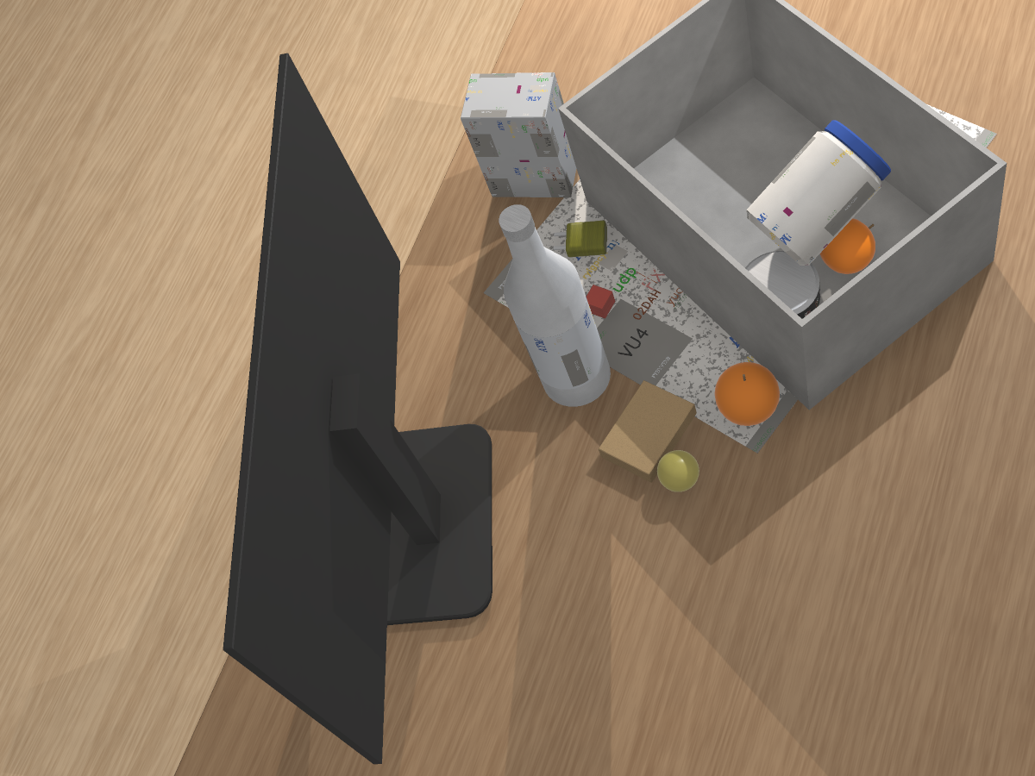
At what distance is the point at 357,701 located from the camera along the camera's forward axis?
1.207 meters

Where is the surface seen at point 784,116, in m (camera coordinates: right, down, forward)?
(0.312, -0.317, 1.609)

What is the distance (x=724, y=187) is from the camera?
1580mm

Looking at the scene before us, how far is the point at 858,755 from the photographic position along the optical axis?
4.117 ft

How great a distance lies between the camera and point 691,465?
138.9cm

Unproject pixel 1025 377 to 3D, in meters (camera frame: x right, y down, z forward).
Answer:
(0.514, -0.011, 1.392)

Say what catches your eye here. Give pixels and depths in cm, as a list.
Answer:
- monitor [341, 453]: 124.2 cm
- plug [585, 239]: 157.0 cm

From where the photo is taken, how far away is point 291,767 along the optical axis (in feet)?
4.496

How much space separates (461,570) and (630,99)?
1.810ft

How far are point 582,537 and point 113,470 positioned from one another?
1.401 metres

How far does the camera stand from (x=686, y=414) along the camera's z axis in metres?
1.433

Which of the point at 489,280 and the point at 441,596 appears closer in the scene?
the point at 441,596

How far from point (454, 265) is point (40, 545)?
1274mm

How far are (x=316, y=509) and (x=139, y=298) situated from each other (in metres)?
1.704

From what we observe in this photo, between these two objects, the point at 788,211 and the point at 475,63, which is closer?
the point at 788,211

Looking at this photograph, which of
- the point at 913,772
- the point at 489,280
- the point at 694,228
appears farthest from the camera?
the point at 489,280

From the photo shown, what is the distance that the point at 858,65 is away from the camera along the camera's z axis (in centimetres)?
141.9

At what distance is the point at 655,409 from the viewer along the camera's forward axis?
4.734 ft
